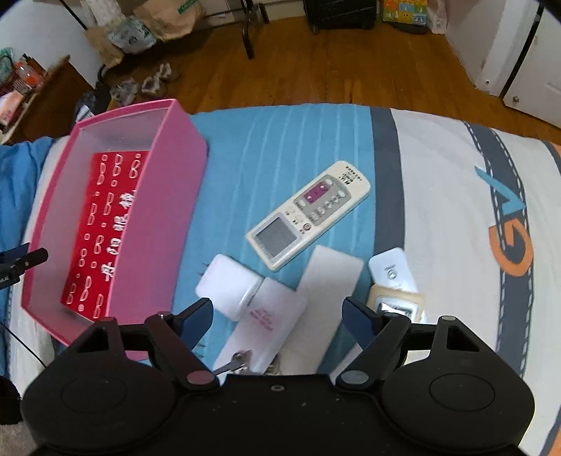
Does the white charger block near (227, 282) sit sideways between the cream remote control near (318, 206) and the image's left edge?
Answer: yes
If the white charger block near (227, 282) were packed so it is in the same image column as the cream remote control, would that mean pushing it right?
Answer: yes
